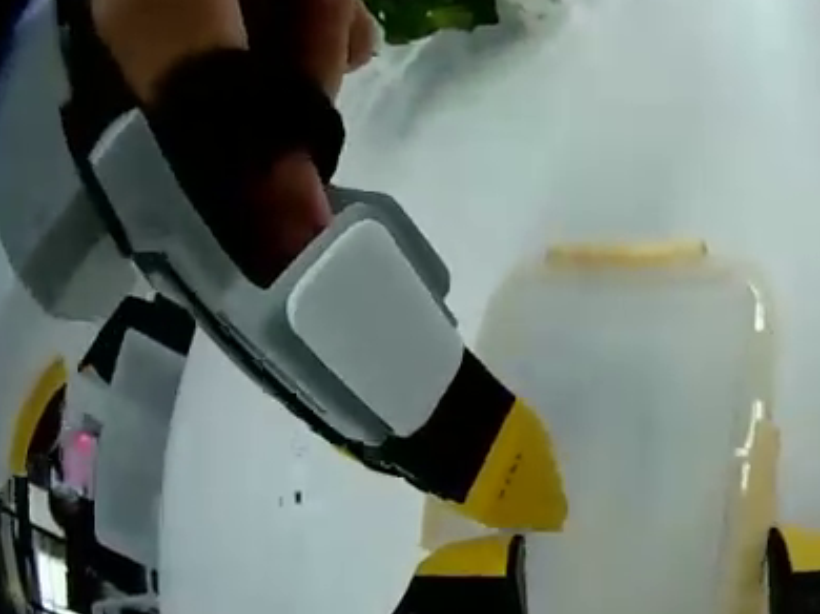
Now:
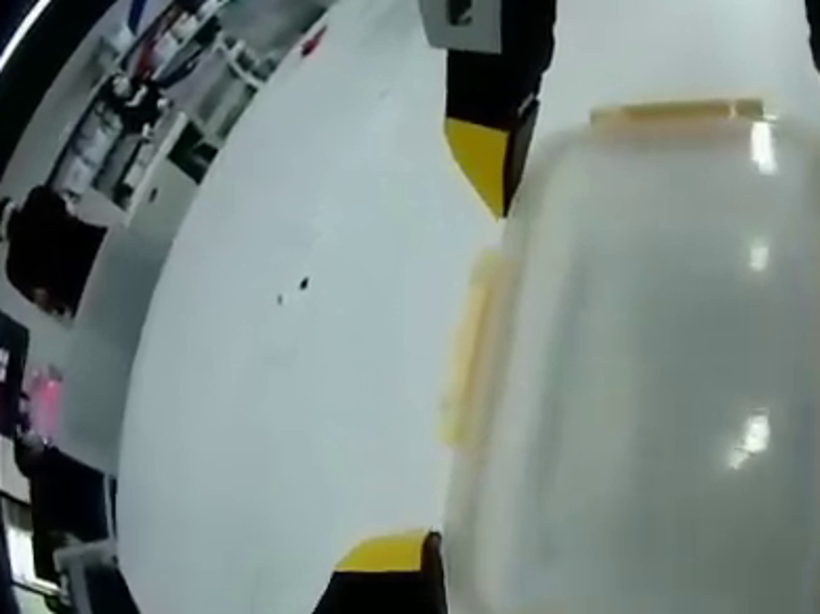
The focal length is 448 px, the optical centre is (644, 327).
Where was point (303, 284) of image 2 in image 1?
[298, 495]
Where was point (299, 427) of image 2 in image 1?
out of view
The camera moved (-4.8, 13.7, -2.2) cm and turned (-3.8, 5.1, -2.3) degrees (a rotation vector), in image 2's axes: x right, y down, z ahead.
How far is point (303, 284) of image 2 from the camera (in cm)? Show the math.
Match in image 1: (298, 495)
Lens distortion: too large to triangulate
Estimated depth ≈ 26.0 cm
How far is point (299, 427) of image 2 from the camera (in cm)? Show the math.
Match in image 1: out of view, so can't triangulate
Estimated depth ≈ 21.5 cm
